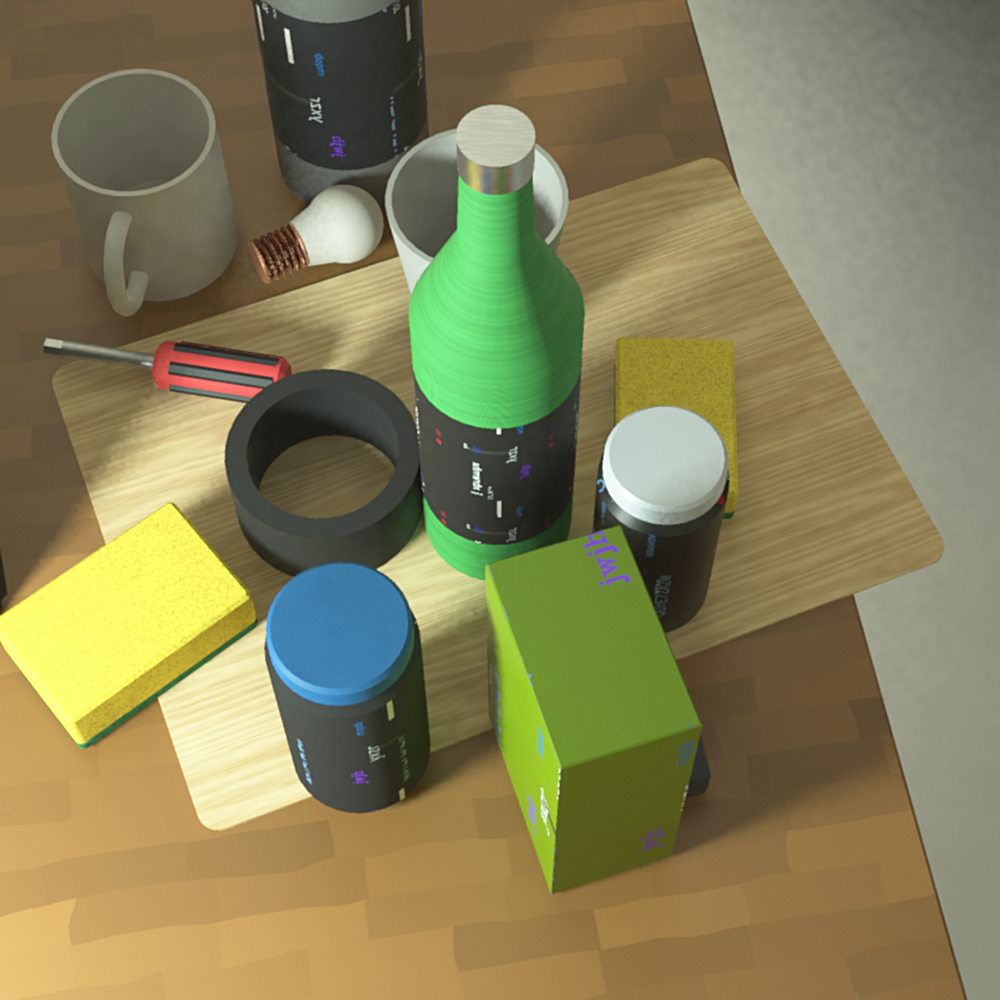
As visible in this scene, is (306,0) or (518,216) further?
(306,0)

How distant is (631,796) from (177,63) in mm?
569

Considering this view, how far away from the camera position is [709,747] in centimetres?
91.5

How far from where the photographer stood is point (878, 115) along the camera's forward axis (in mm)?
1947

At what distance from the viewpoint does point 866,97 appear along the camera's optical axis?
6.425ft

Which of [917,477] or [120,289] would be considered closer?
[120,289]

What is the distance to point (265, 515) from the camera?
92.0 cm

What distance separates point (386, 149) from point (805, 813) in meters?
0.42

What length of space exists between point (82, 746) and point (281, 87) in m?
0.36

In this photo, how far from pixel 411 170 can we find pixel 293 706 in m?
0.31

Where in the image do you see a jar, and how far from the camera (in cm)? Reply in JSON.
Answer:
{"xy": [349, 685], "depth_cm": 77.3}

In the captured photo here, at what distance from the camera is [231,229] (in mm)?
1045

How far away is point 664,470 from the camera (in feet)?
2.75

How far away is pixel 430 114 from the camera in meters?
1.11

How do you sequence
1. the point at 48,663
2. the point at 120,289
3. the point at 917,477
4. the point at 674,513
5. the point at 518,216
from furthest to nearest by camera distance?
the point at 917,477
the point at 120,289
the point at 48,663
the point at 674,513
the point at 518,216

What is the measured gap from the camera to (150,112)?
3.376 feet

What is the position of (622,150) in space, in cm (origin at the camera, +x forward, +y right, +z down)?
(109.4, 7.1, -20.3)

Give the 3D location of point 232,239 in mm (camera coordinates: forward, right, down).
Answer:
(1051, -149, -145)
